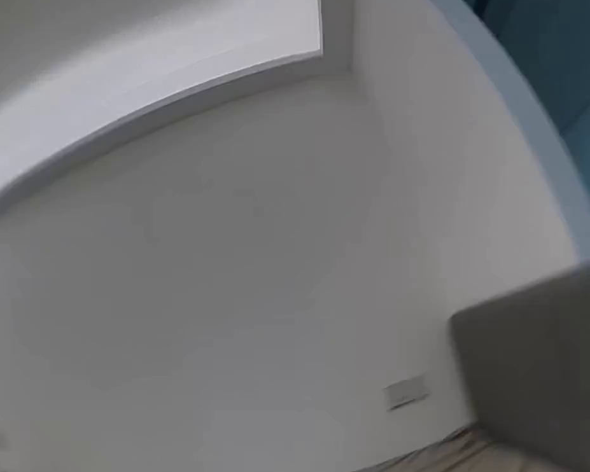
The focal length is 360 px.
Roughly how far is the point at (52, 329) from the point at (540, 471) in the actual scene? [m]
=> 2.01
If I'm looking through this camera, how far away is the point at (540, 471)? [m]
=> 0.61
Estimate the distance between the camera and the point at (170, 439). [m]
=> 1.30
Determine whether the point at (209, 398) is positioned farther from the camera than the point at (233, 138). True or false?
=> false
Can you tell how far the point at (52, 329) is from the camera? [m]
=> 1.47
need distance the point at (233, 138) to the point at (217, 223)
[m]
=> 0.45
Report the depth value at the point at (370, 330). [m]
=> 1.42
